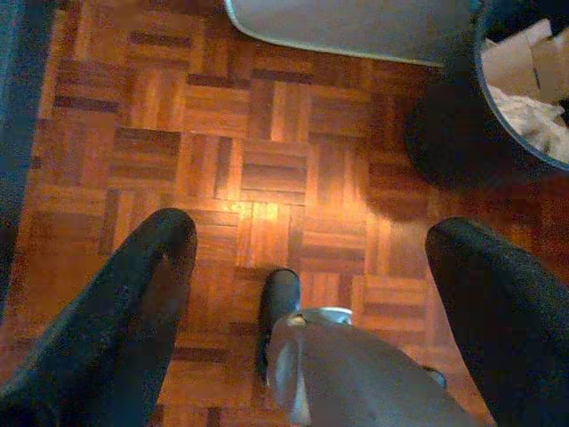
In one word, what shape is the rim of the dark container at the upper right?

Round

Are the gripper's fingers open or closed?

Wide open

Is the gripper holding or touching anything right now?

No, there is nothing between its two dark fingers that it appears to be gripping.

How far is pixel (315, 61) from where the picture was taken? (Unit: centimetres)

68.0

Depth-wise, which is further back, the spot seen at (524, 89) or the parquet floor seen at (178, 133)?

parquet floor

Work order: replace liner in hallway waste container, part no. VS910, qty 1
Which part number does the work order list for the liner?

VS910

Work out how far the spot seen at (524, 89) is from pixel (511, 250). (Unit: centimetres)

54.7

